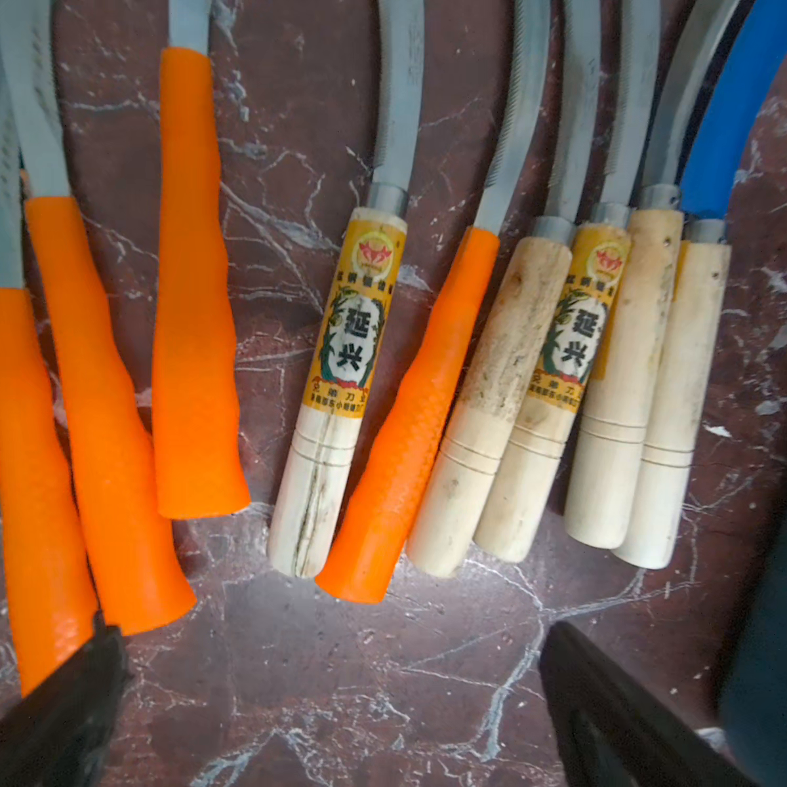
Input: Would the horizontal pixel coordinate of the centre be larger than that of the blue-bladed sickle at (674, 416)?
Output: no
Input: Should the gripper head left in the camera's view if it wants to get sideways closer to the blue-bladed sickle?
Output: no
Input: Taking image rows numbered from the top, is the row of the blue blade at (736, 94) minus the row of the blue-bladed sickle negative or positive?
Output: negative
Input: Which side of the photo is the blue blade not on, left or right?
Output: left
